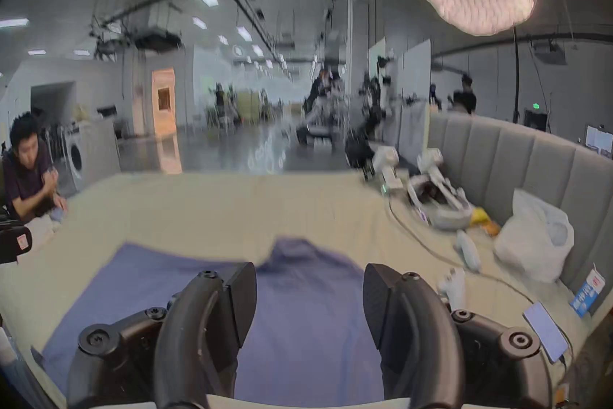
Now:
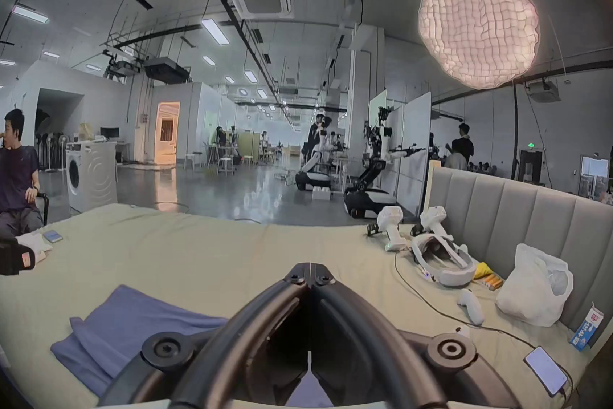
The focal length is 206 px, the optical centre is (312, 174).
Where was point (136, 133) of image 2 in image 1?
[133, 107]
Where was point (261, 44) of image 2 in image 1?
[252, 0]
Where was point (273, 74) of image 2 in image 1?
[267, 30]
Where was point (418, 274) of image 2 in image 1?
[413, 216]
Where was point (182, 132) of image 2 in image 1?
[179, 99]
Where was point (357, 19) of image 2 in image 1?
out of view
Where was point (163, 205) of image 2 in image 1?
[167, 172]
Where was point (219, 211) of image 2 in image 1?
[223, 170]
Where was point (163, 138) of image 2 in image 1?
[161, 107]
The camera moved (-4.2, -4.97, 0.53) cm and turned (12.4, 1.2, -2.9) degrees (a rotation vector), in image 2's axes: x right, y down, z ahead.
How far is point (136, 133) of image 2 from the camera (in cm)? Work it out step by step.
In image 1: (133, 107)
Lens distortion: too large to triangulate
Estimated depth ≈ 521.5 cm
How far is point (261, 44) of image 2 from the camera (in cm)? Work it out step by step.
In image 1: (252, 0)
Lens distortion: too large to triangulate
Estimated depth ≈ 628.7 cm
